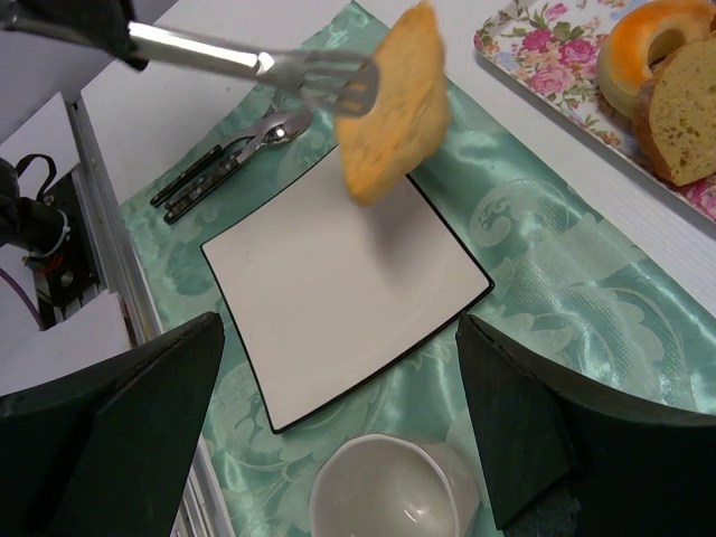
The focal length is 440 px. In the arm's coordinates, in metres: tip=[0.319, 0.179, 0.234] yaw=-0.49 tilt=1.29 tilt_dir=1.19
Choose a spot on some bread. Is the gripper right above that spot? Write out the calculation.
Bread: at (675, 114)
Going straight down, the gripper lands at: (450, 395)
Offset right in the image ≈ 0.171 m
Offset up in the image ≈ 0.165 m
Image right, in the arm's axes = (cos(yaw), sin(yaw)) = (cos(-0.49), sin(-0.49)) = (0.882, -0.471)
Image up, in the arm's axes = (-sin(yaw), cos(yaw)) = (0.471, 0.882)
Move = offset right × image right + offset up × image up = 0.171 × (0.882, -0.471) + 0.165 × (0.471, 0.882) = (0.229, 0.065) m
Target = tip + move = (0.319, 0.179) + (0.229, 0.065) = (0.548, 0.244) m
Distance to move = √(0.229² + 0.065²) = 0.238 m
Lined up (within 0.02 m)? 0.238 ≥ 0.02, so no
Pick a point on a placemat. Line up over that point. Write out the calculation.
Placemat: at (580, 295)
Going straight down, the gripper lands at: (450, 395)
Offset right in the image ≈ 0.100 m
Offset up in the image ≈ 0.065 m
Image right, in the arm's axes = (cos(yaw), sin(yaw)) = (cos(-0.49), sin(-0.49)) = (0.882, -0.471)
Image up, in the arm's axes = (-sin(yaw), cos(yaw)) = (0.471, 0.882)
Move = offset right × image right + offset up × image up = 0.100 × (0.882, -0.471) + 0.065 × (0.471, 0.882) = (0.119, 0.010) m
Target = tip + move = (0.319, 0.179) + (0.119, 0.010) = (0.438, 0.189) m
Distance to move = √(0.119² + 0.010²) = 0.119 m
Lined up before moving (within 0.02 m)? 0.119 ≥ 0.02, so no
